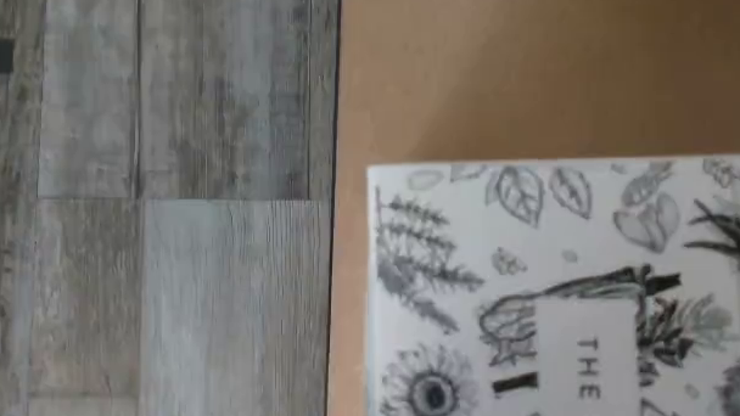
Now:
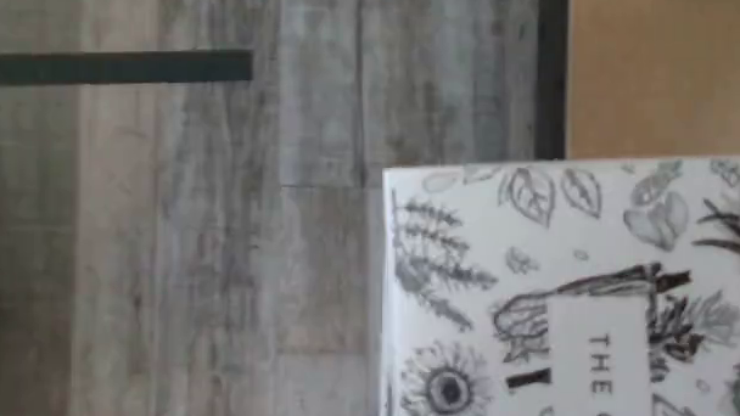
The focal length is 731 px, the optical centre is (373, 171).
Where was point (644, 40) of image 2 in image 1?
[423, 19]
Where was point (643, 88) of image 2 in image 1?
[422, 75]
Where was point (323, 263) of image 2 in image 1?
[88, 288]
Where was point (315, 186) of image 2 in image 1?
[82, 197]
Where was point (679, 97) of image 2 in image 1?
[464, 86]
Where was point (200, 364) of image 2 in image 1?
out of view
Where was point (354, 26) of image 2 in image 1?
[134, 10]
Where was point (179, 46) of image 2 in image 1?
out of view
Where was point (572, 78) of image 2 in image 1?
[340, 63]
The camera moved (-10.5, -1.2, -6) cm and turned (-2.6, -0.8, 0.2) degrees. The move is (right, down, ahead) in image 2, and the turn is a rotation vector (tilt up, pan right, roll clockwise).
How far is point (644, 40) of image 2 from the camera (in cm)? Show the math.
In image 1: (423, 19)
Lens distortion: small
Corrected for the turn = (423, 19) rotated by (2.6, 0.8, -0.2) degrees = (433, -16)
Parallax in x = 433 - 644 = -211 px
Pixels from centre = 433 - 373 = 60 px
Depth = (focal length * move right - pixels from centre * move ahead) / parallax = (731 * (-10.5) - 60 * (-6)) / (-211) = (-7675.5 - (-360)) / (-211) = -7315.5 / (-211) = 34.7 cm
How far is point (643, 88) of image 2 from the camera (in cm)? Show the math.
In image 1: (422, 75)
Lens distortion: small
Corrected for the turn = (422, 75) rotated by (2.6, 0.8, -0.2) degrees = (432, 41)
Parallax in x = 432 - 643 = -211 px
Pixels from centre = 432 - 373 = 59 px
Depth = (focal length * move right - pixels from centre * move ahead) / parallax = (731 * (-10.5) - 59 * (-6)) / (-211) = (-7675.5 - (-354)) / (-211) = -7321.5 / (-211) = 34.7 cm
